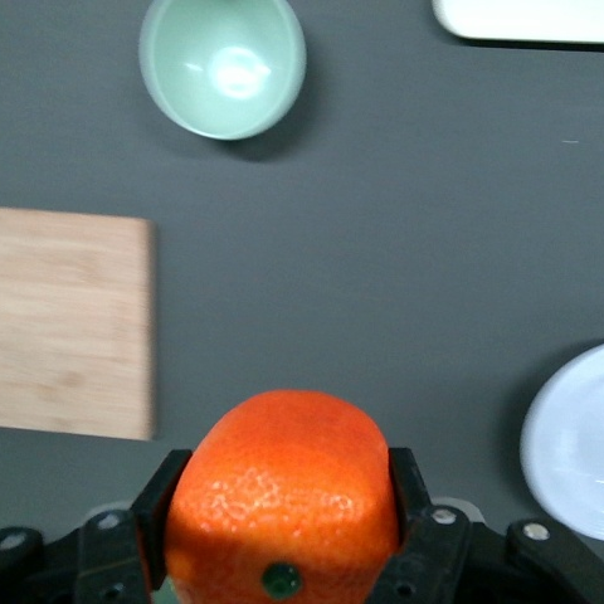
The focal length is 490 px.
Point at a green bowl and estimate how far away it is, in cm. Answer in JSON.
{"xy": [222, 62], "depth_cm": 45.5}
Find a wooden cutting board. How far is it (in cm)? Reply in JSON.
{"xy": [34, 301], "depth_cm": 50.7}
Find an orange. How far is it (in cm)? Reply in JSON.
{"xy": [283, 515], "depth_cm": 11.1}
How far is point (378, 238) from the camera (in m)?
0.486
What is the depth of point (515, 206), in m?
0.472
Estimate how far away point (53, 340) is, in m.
0.514
